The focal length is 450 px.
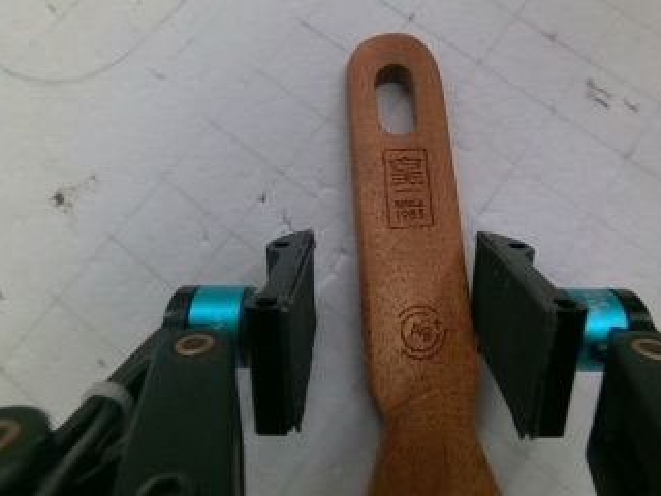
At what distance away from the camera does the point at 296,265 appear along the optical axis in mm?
82

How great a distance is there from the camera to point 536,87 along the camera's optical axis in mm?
121

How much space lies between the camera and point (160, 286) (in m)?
0.113

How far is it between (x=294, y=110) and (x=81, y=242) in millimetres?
65

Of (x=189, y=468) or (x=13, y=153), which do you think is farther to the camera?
(x=13, y=153)

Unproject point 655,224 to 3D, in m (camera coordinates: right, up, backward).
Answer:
(0.084, 0.006, -0.111)

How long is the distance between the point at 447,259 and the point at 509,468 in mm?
50

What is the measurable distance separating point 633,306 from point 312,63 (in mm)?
98

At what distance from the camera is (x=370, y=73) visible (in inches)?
4.55

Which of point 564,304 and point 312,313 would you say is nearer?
point 564,304

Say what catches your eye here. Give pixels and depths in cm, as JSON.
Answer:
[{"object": "spatula", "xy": [418, 300], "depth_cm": 10.1}]

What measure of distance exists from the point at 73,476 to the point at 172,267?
6.5cm

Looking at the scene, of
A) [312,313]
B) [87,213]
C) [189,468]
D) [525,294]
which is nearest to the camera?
[189,468]

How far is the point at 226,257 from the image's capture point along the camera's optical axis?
0.375 ft

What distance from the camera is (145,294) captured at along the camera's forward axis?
0.113 metres

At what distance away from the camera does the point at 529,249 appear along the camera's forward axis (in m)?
0.085

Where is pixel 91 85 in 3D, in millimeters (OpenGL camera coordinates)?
(-66, 45, -127)

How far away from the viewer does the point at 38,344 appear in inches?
4.39
